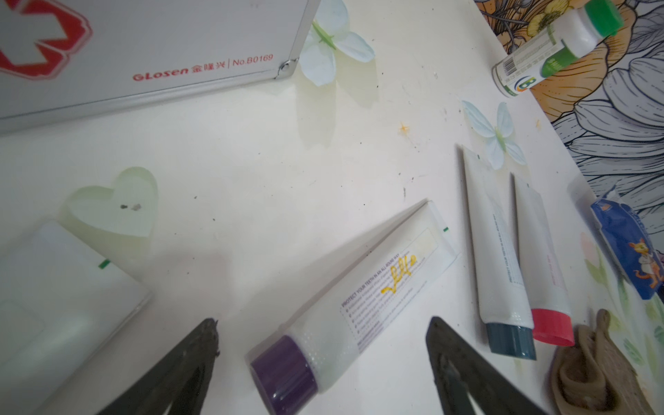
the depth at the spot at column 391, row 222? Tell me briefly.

Roughly 0.175 metres from the viewpoint.

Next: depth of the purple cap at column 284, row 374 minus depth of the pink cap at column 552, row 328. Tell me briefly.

Close to -0.090 metres.

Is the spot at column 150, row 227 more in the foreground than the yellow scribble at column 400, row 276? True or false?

true

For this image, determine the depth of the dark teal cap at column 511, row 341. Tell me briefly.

Estimated at 0.166 metres.

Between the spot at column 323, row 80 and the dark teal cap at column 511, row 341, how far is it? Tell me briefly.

roughly 0.228 metres

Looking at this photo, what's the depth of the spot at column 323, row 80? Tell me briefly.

Maybe 0.182 metres.

